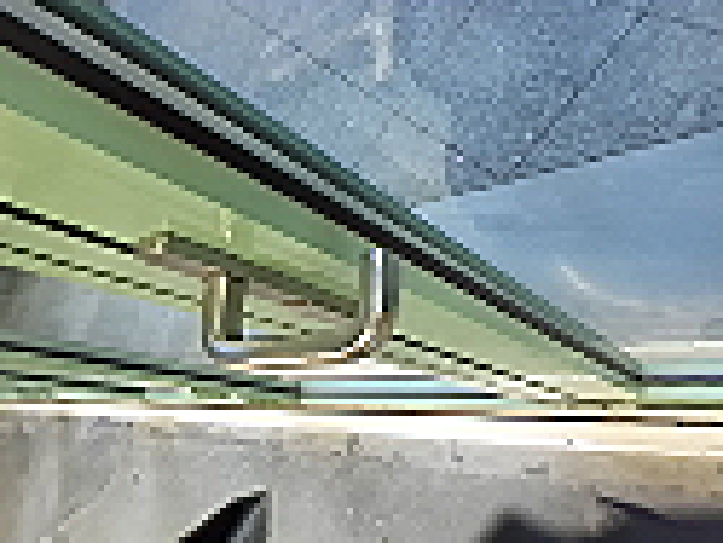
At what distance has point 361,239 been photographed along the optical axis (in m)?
0.313

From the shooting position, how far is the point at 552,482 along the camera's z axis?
3.729ft

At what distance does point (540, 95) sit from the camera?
1082 mm

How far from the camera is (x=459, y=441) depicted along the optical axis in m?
1.296

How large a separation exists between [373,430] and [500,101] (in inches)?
36.48

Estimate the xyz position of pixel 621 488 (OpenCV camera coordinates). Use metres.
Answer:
(0.518, 0.433, 1.036)

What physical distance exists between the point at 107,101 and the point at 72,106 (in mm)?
13

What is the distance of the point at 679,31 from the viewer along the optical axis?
0.970 meters

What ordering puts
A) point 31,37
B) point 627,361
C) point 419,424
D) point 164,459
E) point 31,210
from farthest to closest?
point 164,459 > point 419,424 > point 627,361 > point 31,210 > point 31,37

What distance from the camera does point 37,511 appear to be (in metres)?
2.634

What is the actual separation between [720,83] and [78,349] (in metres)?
1.344

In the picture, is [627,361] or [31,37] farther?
[627,361]

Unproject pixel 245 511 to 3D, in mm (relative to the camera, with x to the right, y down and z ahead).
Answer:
(-27, 56, 121)

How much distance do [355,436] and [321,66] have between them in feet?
3.444

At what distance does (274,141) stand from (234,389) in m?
1.271

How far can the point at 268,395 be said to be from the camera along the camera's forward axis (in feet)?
5.051

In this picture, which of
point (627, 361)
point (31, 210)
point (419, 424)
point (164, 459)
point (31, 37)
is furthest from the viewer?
point (164, 459)

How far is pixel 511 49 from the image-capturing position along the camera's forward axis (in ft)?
3.633

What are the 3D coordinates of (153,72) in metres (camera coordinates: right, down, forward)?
(-0.086, -0.083, 0.217)

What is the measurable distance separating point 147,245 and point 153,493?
2.102 metres

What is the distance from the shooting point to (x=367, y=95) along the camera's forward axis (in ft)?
4.384

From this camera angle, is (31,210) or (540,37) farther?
(540,37)

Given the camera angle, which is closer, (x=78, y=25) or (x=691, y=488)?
(x=78, y=25)
